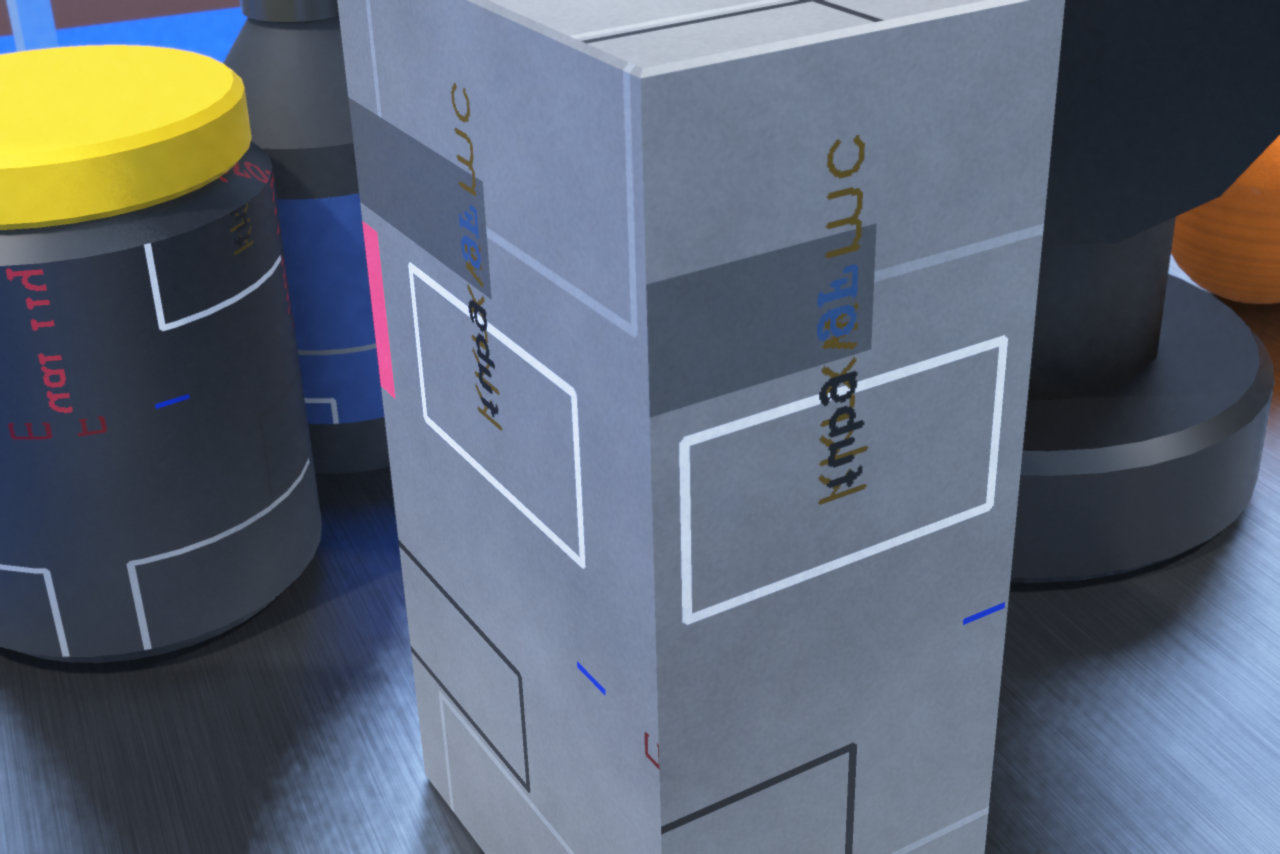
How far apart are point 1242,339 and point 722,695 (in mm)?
240

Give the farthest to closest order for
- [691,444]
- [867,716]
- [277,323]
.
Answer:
[277,323] → [867,716] → [691,444]

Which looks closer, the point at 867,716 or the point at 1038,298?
the point at 867,716

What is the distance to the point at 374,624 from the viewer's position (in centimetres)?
37.6

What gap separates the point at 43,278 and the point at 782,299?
0.567 feet

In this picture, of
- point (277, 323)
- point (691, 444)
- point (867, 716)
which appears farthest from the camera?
point (277, 323)

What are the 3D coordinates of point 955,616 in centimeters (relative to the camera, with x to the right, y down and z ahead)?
(4.8, 2.9, 24.9)

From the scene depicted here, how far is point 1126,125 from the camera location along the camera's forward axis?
0.34 metres

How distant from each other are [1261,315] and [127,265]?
346 millimetres

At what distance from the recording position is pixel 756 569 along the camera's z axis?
0.22m

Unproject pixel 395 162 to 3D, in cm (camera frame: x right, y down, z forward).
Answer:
(-3.7, -4.0, 25.3)

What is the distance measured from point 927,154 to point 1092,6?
5.50 inches

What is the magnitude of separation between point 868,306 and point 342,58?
225 millimetres

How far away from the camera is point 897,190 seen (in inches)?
8.22

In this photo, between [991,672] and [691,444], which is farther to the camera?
[991,672]

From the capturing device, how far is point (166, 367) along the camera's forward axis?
335mm

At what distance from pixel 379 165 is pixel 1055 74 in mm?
105

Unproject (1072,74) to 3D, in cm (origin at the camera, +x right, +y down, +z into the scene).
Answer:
(8.8, -7.1, 33.5)

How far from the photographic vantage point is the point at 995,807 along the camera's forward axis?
0.32 meters

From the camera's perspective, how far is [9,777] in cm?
33.3

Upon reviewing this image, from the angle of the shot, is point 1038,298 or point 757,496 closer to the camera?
point 757,496

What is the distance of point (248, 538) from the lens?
14.34 inches

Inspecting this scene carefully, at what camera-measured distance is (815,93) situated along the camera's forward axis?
19.6 cm
